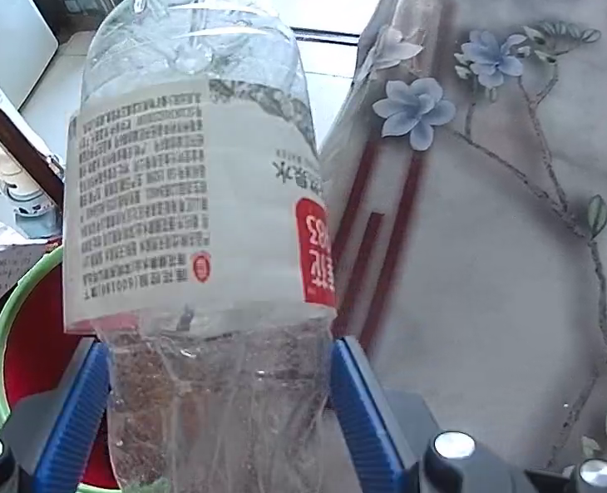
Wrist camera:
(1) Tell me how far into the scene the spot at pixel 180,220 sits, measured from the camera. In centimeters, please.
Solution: 9.8cm
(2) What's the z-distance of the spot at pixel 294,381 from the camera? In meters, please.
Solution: 0.108m
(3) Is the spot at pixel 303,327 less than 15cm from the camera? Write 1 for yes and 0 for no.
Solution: 1
